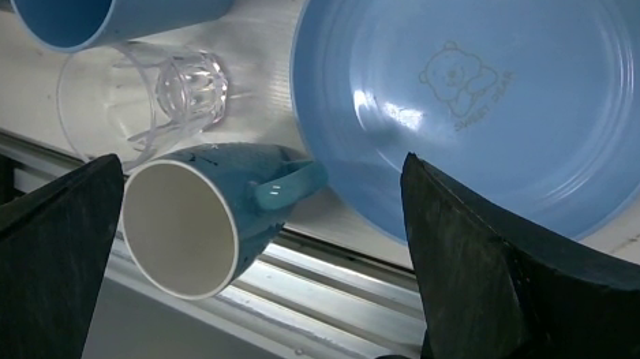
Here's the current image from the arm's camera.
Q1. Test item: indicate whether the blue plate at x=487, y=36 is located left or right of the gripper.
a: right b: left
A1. a

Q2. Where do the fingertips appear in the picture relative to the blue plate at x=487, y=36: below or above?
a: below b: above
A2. a

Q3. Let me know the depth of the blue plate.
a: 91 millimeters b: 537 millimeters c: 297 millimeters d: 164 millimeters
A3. c

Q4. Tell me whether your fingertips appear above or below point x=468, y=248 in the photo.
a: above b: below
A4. a

